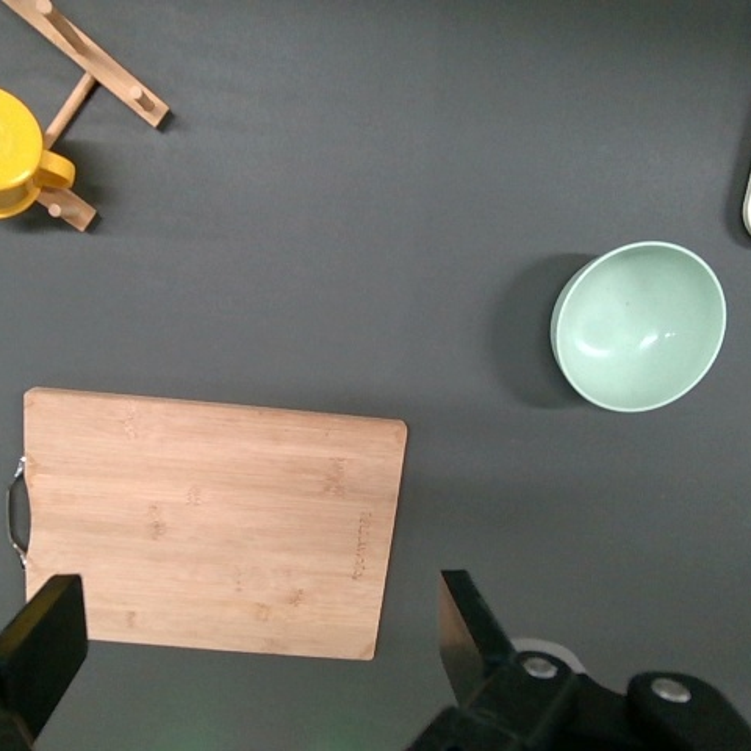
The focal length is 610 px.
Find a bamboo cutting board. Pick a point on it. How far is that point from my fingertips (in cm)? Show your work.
Where the fingertips would meet: at (263, 611), depth ≈ 16.4 cm
Bamboo cutting board: at (215, 524), depth ≈ 54.7 cm
Ahead = object depth - fingertip depth = 54.7 - 16.4 = 38.3 cm
Right of the fingertips ≈ -6.8 cm
Down from the fingertips ≈ 6.7 cm
Straight-line distance = √(ahead² + right² + down²) = √(38.3² + (-6.8)² + 6.7²) = 39.5 cm
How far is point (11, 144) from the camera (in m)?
0.392
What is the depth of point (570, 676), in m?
0.103
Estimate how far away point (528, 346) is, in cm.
52.9
